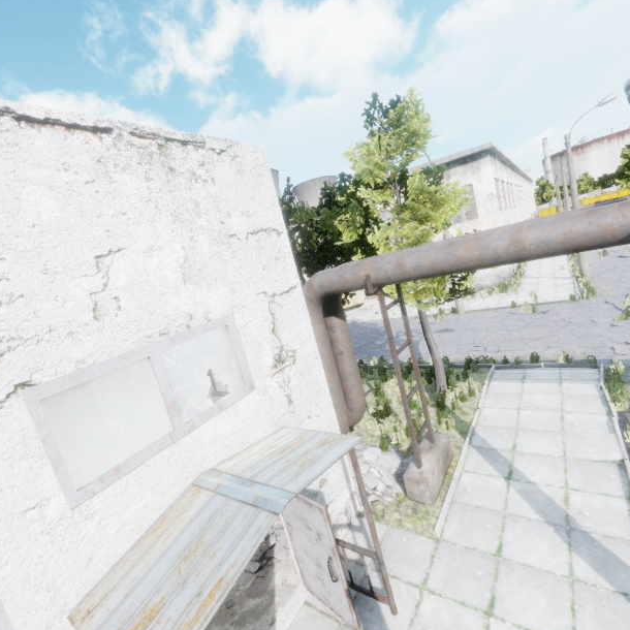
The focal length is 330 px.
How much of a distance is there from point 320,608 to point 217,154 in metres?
7.79

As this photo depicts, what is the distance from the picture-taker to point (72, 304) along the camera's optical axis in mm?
3582

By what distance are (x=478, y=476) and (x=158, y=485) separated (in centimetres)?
683

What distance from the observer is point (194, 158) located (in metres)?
5.00

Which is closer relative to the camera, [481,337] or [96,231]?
[96,231]

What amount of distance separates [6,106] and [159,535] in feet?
15.7

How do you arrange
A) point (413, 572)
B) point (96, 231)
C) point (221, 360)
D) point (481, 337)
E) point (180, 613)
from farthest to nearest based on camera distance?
1. point (221, 360)
2. point (481, 337)
3. point (413, 572)
4. point (96, 231)
5. point (180, 613)

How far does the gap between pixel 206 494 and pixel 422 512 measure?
16.5 feet

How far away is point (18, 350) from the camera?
126 inches

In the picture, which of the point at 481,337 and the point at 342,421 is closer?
the point at 342,421

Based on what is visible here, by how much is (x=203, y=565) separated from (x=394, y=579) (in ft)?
13.8

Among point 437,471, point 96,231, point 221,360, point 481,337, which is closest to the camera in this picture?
point 96,231

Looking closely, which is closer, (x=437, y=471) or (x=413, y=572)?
(x=413, y=572)

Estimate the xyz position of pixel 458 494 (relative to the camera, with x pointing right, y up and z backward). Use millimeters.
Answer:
(3121, -3903, -7261)

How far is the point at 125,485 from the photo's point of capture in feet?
12.5

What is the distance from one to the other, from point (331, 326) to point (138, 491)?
5.59 meters

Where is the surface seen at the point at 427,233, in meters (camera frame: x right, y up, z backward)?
(2.92, 2.12, -8.57)

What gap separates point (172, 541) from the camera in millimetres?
3633

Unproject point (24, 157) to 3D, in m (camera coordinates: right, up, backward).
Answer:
(-2.98, 1.61, -3.37)

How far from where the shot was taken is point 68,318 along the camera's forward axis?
354 cm

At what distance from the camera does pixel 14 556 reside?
3047mm

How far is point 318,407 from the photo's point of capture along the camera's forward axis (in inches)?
266

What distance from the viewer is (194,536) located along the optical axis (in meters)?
3.59
